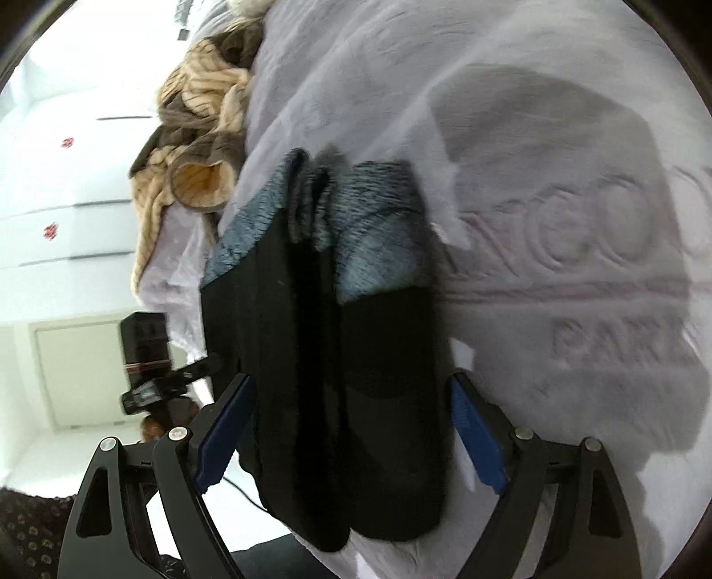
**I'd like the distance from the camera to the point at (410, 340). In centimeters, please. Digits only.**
9.1

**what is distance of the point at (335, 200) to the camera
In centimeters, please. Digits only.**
10.3

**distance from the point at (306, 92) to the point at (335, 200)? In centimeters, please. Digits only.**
8.6

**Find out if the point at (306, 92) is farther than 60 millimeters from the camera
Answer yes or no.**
yes

